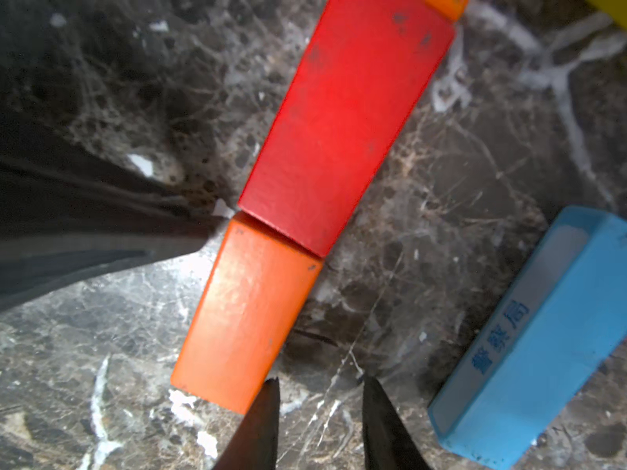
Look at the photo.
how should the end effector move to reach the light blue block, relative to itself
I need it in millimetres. right 72 mm; up 28 mm; back 3 mm
